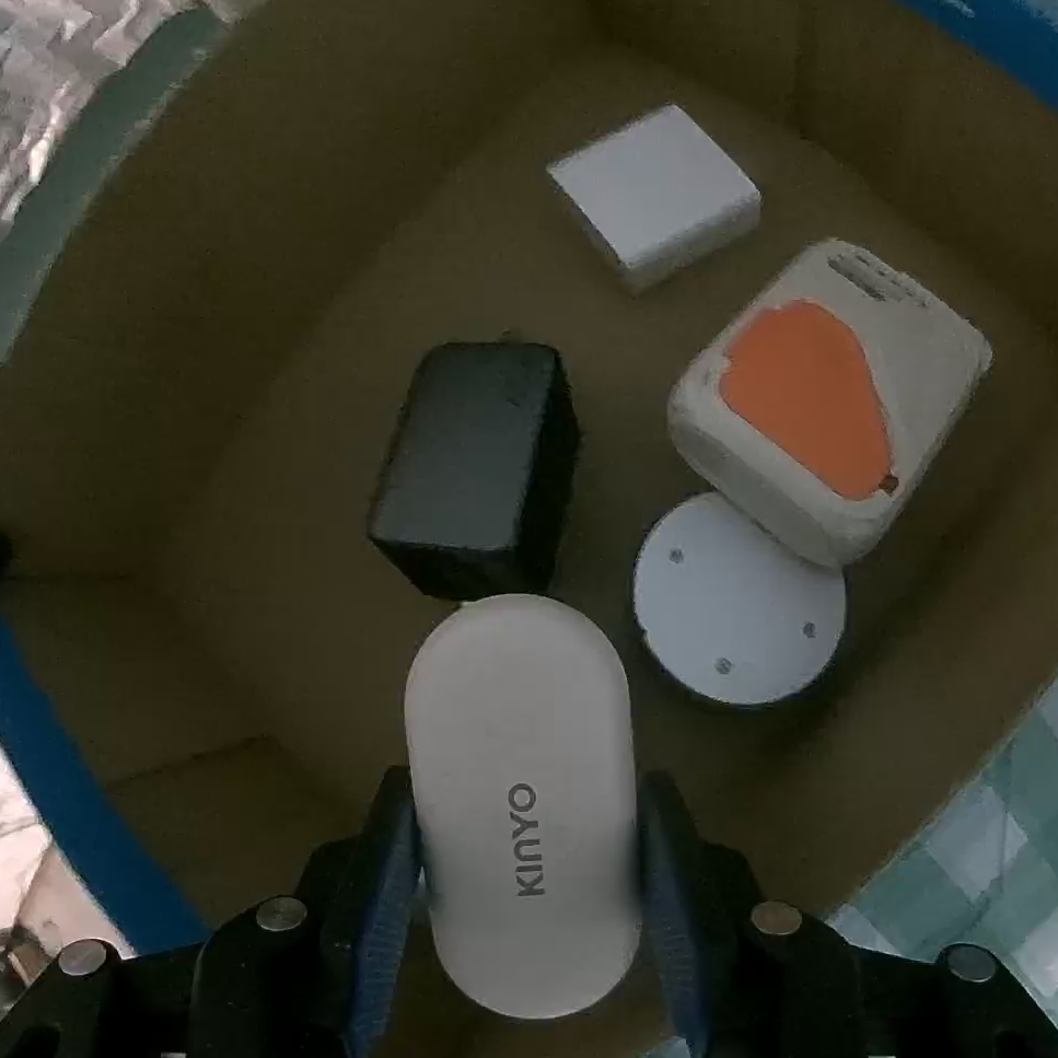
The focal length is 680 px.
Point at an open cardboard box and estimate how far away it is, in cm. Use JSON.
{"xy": [139, 373], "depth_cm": 18.1}
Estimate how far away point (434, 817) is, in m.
0.103
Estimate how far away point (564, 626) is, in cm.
10.1
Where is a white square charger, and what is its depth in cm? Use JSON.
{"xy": [652, 198], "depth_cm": 16.9}
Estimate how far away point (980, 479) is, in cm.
17.2
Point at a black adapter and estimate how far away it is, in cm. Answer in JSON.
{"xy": [477, 465], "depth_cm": 16.1}
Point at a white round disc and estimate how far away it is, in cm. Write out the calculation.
Location: (735, 595)
Edge pixels: (683, 686), (774, 540)
Apparent size = sqrt((774 - 683)^2 + (686 - 540)^2) = 172 px
Actual size: about 4.4 cm
Depth = focal length * actual size / apparent size = 680 * 4.4 / 172 = 17.4 cm
